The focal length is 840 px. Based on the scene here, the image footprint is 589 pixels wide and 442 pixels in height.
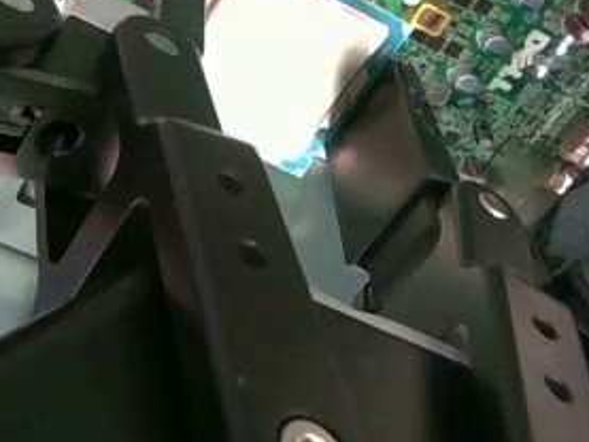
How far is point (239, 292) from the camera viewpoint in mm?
76

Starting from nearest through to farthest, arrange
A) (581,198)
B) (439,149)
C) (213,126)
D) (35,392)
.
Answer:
(35,392) → (213,126) → (439,149) → (581,198)

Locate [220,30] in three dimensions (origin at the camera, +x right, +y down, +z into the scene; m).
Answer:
(-0.013, -0.033, 0.143)

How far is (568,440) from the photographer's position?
8.5 centimetres

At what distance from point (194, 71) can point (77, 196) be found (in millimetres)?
23

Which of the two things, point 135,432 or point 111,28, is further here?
point 111,28

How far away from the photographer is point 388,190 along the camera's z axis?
0.445 feet

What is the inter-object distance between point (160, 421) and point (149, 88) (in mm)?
44

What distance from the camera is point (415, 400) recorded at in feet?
0.29

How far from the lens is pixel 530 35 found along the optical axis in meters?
0.29

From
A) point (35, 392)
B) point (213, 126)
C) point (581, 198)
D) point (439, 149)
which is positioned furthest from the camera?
point (581, 198)

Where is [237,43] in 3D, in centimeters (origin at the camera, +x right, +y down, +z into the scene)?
(-1.0, -3.1, 14.4)

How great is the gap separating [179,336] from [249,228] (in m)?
0.01

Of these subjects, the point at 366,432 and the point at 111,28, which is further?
the point at 111,28

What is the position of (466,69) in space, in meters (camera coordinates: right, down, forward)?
(0.060, -0.053, 0.294)

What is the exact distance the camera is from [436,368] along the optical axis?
0.09 meters

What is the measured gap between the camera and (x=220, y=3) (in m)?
0.14

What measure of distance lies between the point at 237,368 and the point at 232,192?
25mm

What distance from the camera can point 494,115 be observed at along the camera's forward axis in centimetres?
30.8

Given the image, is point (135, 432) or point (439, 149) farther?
point (439, 149)

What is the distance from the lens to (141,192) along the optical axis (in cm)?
8.9

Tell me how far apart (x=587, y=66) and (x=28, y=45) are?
24.2 cm

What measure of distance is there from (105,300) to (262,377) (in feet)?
0.06
